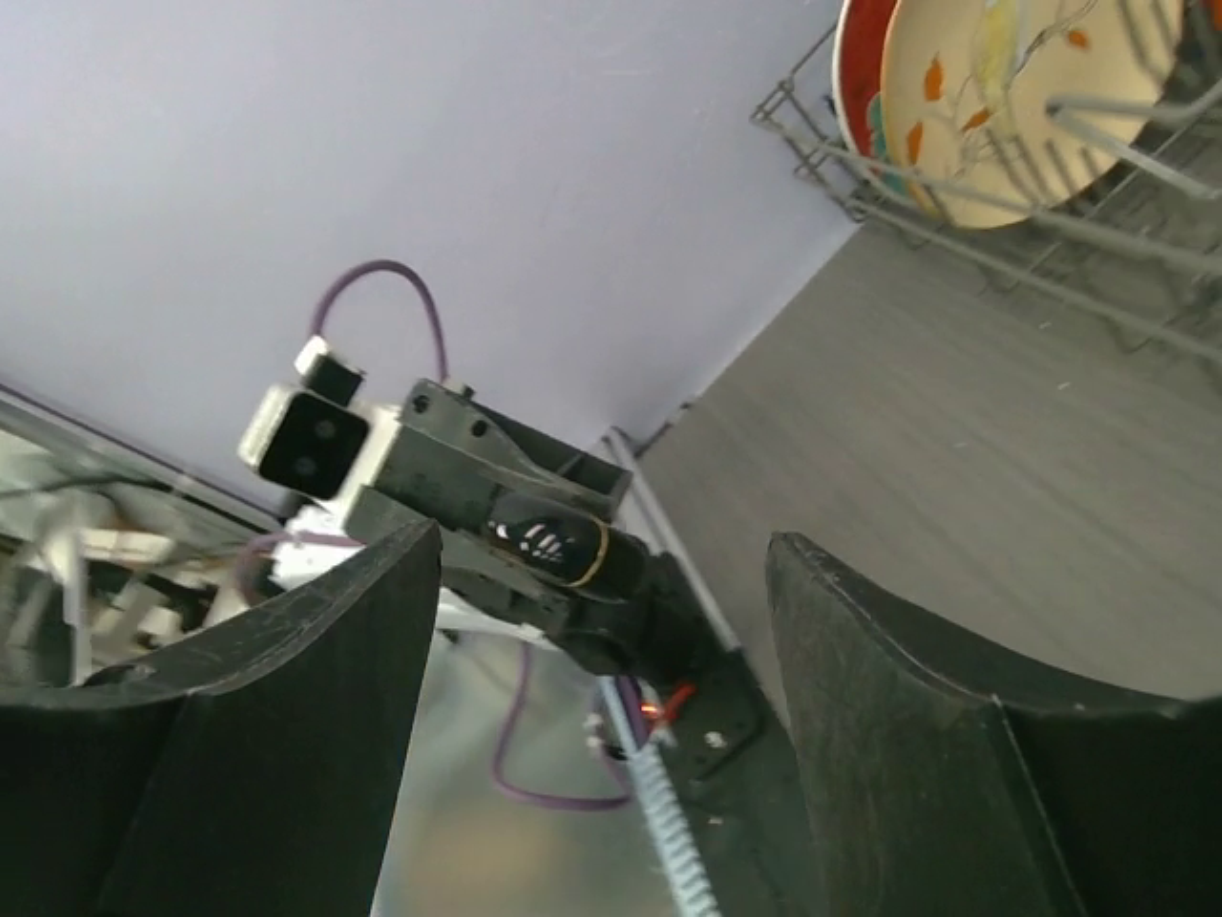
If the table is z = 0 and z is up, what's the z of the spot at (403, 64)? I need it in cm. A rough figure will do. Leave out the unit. 39
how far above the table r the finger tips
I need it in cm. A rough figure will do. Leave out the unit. 35
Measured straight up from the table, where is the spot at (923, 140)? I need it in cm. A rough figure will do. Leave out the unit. 13
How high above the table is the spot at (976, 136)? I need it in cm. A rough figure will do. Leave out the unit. 10
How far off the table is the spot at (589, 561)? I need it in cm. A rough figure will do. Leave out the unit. 31
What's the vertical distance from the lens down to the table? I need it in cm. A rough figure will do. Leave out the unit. 44
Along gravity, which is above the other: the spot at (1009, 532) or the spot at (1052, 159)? spot at (1052, 159)
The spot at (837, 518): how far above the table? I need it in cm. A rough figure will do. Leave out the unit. 0
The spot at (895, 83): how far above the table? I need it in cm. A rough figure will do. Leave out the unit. 18
